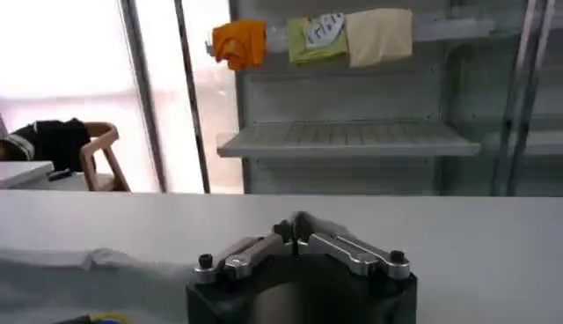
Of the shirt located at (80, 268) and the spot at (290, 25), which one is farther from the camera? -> spot at (290, 25)
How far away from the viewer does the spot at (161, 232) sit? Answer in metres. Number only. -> 0.432
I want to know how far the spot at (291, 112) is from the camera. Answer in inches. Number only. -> 54.9
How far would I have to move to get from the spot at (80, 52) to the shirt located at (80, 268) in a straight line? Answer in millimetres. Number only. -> 1920
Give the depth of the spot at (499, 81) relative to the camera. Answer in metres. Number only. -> 0.849
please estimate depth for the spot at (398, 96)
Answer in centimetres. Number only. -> 128.5
